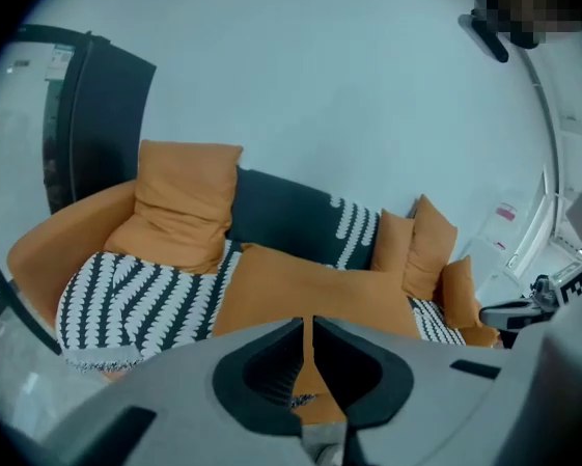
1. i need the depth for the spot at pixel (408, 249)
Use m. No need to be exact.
0.60 m.
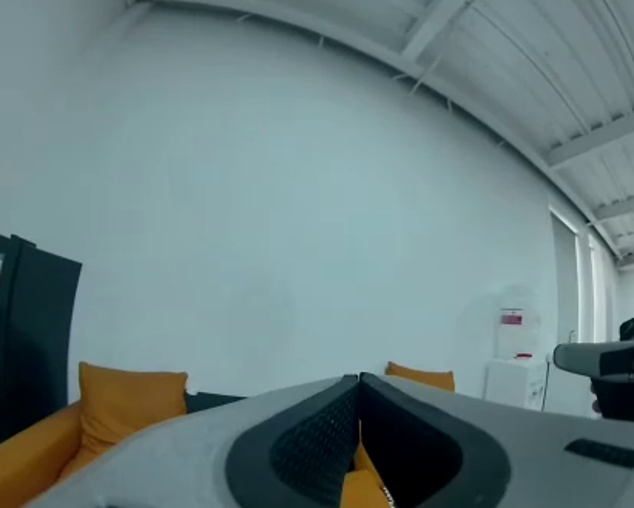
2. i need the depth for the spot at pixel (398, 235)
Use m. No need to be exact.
1.18 m.
